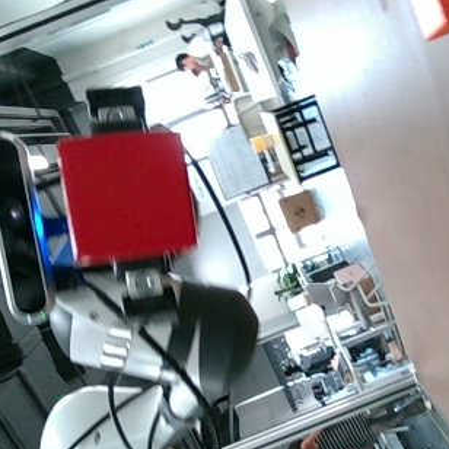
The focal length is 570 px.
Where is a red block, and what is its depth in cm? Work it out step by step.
Pixel: (126, 184)
Opposite edges: (118, 133), (137, 259)
Apparent span = √((137 - 118)² + (259 - 133)²) = 127 px
Physical span ≈ 7.0 cm
Distance = focal length × physical span / apparent span = 570 × 7.0 / 127 = 31.4 cm
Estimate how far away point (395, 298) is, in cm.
136.5
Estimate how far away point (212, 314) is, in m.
0.421
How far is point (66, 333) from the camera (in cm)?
40.4
